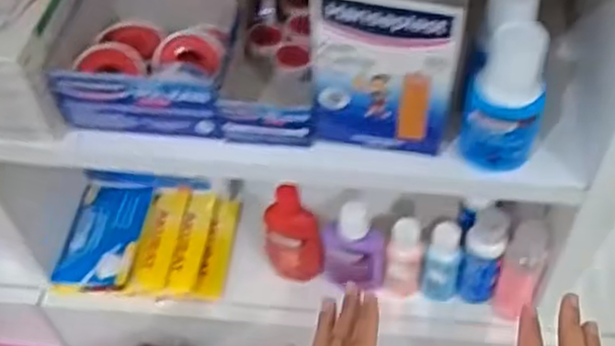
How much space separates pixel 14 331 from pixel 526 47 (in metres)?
0.602

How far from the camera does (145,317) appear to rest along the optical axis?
2.366ft

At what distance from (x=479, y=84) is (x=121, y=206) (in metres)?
0.430

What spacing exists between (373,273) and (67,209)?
0.321m

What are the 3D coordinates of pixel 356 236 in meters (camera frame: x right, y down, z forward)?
(0.044, 0.056, 0.638)

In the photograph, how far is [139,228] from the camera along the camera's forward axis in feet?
2.453

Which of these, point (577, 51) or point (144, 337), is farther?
point (144, 337)

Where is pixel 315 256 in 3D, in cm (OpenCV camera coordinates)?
(0.9, 8.1, 69.1)

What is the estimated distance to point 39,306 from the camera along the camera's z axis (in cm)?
73.5

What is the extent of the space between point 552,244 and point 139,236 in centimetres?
40.5

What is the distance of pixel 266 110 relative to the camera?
1.735ft

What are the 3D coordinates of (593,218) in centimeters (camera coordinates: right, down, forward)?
(21.8, 3.5, 52.9)

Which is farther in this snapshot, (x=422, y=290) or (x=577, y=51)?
(x=422, y=290)

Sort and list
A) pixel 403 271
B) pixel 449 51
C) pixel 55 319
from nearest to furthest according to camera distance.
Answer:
pixel 449 51 → pixel 403 271 → pixel 55 319

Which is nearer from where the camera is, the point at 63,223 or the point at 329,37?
the point at 329,37

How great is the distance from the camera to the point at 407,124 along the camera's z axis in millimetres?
515

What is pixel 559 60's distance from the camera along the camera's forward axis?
607 millimetres

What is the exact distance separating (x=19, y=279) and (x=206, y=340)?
0.197m

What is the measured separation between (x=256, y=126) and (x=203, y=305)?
26.5cm

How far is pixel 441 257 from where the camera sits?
0.657m

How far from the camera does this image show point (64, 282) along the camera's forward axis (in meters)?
0.730

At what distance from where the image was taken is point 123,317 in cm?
71.6

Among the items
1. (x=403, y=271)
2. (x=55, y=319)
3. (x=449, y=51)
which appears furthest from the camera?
(x=55, y=319)
